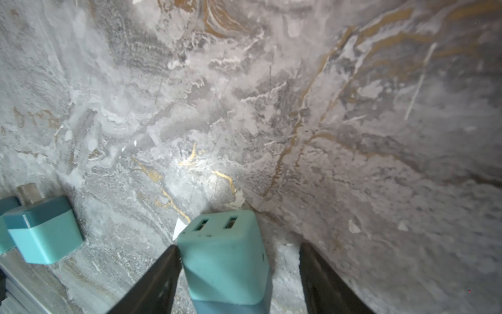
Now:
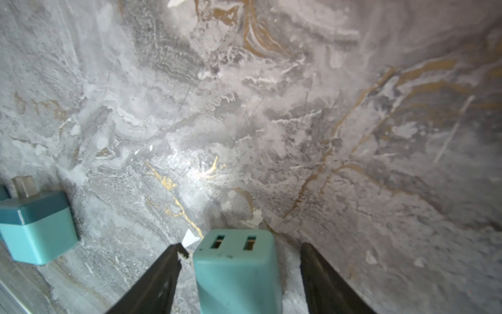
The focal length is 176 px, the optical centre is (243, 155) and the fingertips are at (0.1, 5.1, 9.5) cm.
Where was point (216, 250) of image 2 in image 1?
[198, 232]
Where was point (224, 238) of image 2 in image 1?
[208, 221]
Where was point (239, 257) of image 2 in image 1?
[218, 235]
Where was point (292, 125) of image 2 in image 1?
[260, 101]
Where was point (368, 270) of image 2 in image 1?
[352, 240]
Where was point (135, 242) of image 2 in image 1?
[133, 236]
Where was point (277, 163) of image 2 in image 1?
[250, 142]
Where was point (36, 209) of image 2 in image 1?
[40, 212]
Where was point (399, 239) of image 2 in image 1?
[380, 204]
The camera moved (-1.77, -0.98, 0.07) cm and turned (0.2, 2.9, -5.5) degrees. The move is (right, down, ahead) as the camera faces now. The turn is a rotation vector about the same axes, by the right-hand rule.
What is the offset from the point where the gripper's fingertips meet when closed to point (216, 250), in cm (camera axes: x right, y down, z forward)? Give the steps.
In image 1: (198, 232)
Lens distortion: small
With the camera's turn undone = (198, 232) rotated by (-0.2, -2.9, 5.5) degrees = (181, 229)
Disparity in x = 181 − 216 = -35 px
Pixels from centre = 181 − 243 = -62 px
Depth = (focal length × move right − pixels from centre × move ahead) ÷ disparity = (176 × (-1.77) − (-62) × 0.07) ÷ (-35) = (-311.52 − (-4.34)) ÷ (-35) = -307.18 ÷ (-35) = 8.8 cm
Right of the camera ≈ -1.3 cm
Down from the camera ≈ 4.5 cm
Offset = (right, down, depth) − fingertips = (-1.3, 4.5, 8.8) − (0.1, 5.1, 9.5) = (-1.4, -0.6, -0.7) cm
Between the fingers? yes
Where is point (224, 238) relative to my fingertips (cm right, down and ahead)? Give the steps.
In image 1: (208, 221)
Lens distortion: small
With the camera's turn undone = (208, 221) rotated by (-0.2, -2.9, 5.5) degrees = (192, 218)
Disparity in x = 192 − 224 = -32 px
Pixels from centre = 192 − 243 = -51 px
Depth = (focal length × move right − pixels from centre × move ahead) ÷ disparity = (176 × (-1.77) − (-51) × 0.07) ÷ (-32) = (-311.52 − (-3.57)) ÷ (-32) = -307.95 ÷ (-32) = 9.6 cm
Right of the camera ≈ -1.0 cm
Down from the camera ≈ 4.2 cm
Offset = (right, down, depth) − fingertips = (-1.0, 4.2, 9.6) − (0.1, 5.1, 9.5) = (-1.1, -0.9, 0.1) cm
Between the fingers? yes
